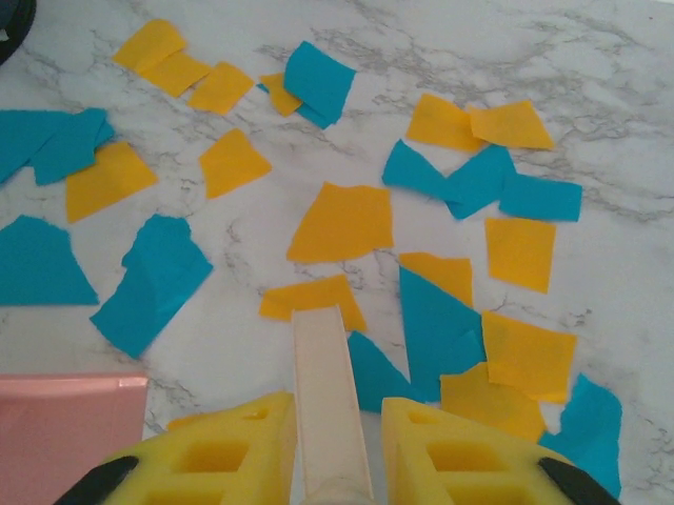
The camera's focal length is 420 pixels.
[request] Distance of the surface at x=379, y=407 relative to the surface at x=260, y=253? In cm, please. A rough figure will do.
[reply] 13
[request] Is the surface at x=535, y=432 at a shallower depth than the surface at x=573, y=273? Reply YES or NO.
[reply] YES
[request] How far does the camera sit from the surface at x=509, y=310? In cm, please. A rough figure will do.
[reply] 27
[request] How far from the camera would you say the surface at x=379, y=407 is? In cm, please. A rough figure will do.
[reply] 24
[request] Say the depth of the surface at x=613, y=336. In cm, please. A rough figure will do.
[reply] 26
